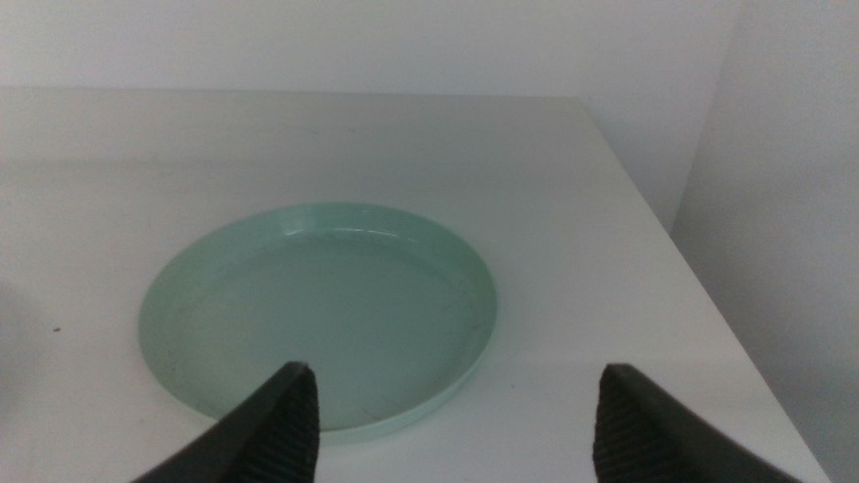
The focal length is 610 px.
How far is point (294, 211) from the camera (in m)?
0.400
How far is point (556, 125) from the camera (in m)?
0.572
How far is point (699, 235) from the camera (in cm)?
65.2
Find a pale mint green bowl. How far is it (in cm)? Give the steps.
Position in the image: (338, 286)
Endpoints: (156, 280), (481, 352)
Apparent size = sqrt((481 - 156)^2 + (352 - 280)^2) = 333 px
True size: about 18.4 cm
Distance = focal length * true size / apparent size = 610 * 18.4 / 333 = 33.7 cm
